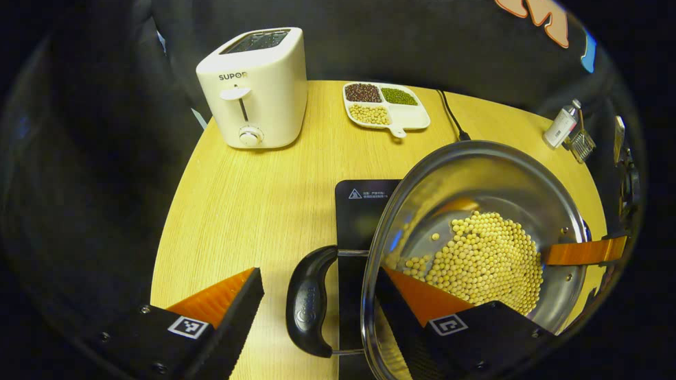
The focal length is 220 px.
How far into the scene is the spot at (281, 53), counting from the camera?
18.7 centimeters.
Please estimate how far the spot at (397, 250) lies from the spot at (314, 101).
33.0 centimeters.
I'm wondering how far the spot at (289, 265) is from the spot at (311, 226).
5.5 centimeters.
